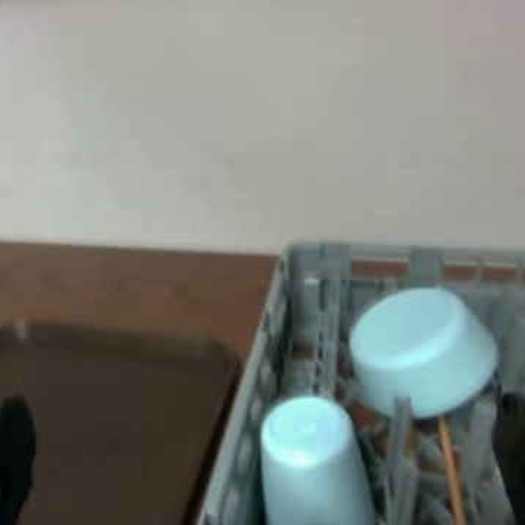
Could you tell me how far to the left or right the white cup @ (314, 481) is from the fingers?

Roughly 3.4 centimetres to the right for the white cup @ (314, 481).

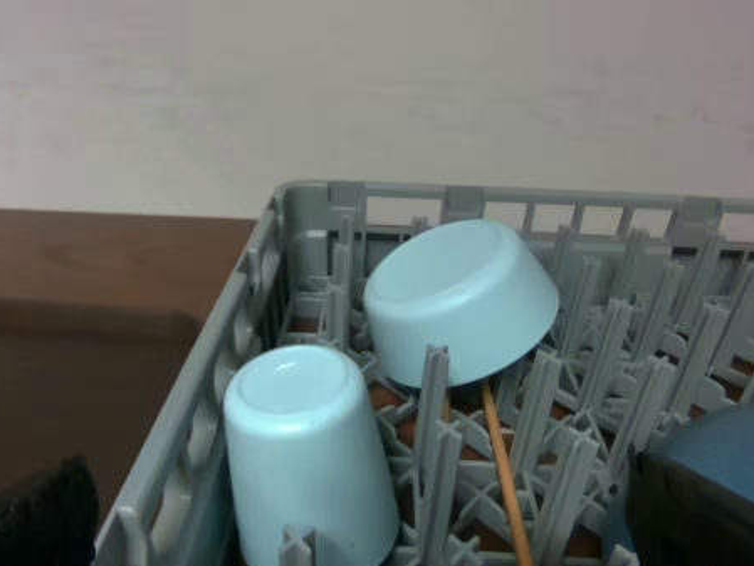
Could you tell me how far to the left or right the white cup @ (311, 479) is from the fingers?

Roughly 1.4 centimetres to the left for the white cup @ (311, 479).

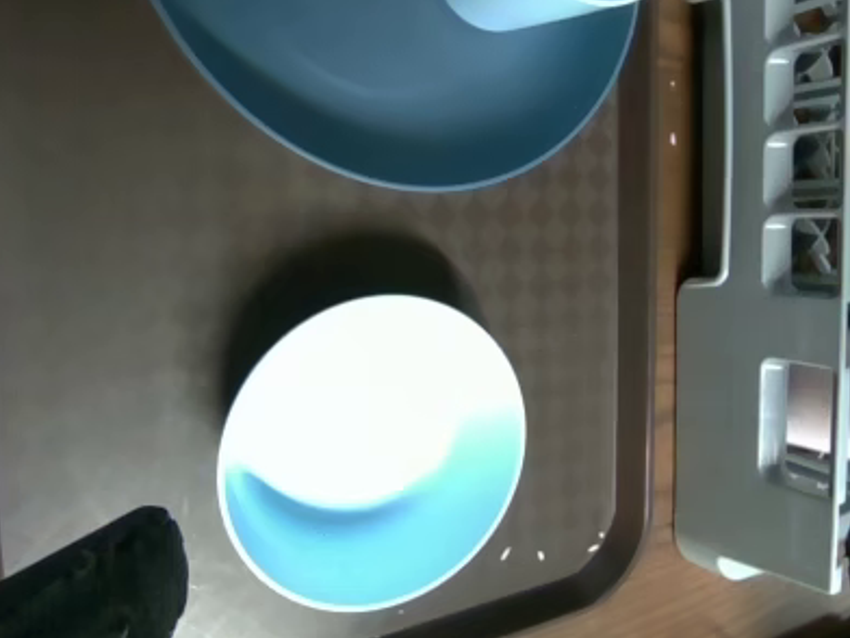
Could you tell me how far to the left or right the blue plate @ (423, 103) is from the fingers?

Roughly 3.8 centimetres to the left for the blue plate @ (423, 103).

